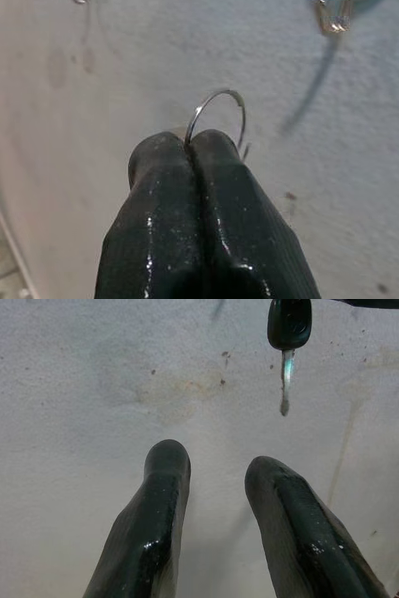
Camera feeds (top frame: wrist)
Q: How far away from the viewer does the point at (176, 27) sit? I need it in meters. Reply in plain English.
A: The point at (176, 27) has a depth from the camera of 0.229 m.
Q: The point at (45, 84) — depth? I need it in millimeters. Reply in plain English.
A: Looking through the camera, the point at (45, 84) is about 513 mm away.
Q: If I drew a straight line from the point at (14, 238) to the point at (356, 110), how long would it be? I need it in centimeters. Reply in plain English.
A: The real-world distance between the point at (14, 238) and the point at (356, 110) is approximately 152.8 cm.
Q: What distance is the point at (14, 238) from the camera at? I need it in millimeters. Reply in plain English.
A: The point at (14, 238) has a depth from the camera of 1420 mm.
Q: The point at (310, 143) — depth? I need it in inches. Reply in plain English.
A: The point at (310, 143) lies at roughly 6.6 in from the camera.
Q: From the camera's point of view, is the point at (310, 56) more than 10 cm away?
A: yes
